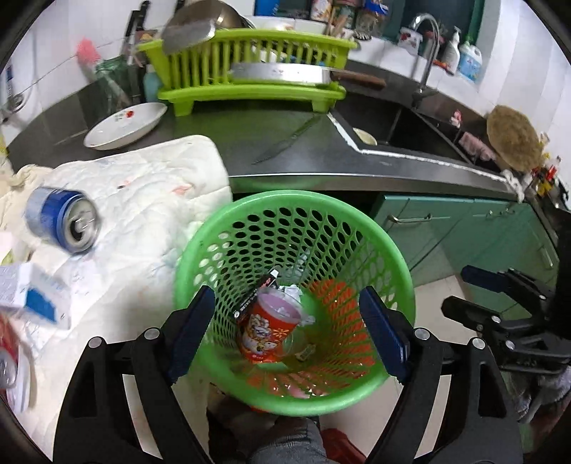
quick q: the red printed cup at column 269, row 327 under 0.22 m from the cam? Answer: no
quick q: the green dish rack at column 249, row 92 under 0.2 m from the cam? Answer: no
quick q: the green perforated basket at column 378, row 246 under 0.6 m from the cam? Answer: yes
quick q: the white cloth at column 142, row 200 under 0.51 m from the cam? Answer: yes
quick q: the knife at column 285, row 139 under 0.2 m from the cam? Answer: no
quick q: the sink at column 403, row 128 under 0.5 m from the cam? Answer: no
